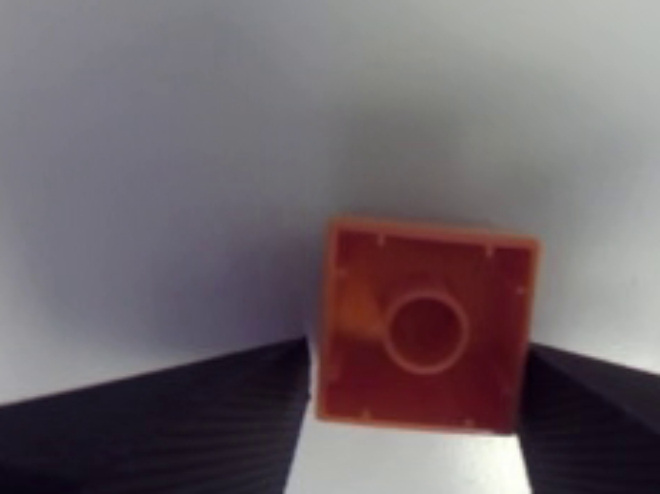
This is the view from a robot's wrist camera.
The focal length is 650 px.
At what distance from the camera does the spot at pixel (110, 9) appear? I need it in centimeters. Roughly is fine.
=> approx. 12cm
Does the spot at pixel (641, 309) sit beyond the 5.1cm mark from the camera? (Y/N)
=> Y
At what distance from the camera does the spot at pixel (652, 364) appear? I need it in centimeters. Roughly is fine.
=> approx. 12cm
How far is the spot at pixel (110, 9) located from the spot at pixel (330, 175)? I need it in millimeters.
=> approx. 56mm
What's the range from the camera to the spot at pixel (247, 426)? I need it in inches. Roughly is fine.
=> approx. 3in
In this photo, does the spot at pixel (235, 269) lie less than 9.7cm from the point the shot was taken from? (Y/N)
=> N
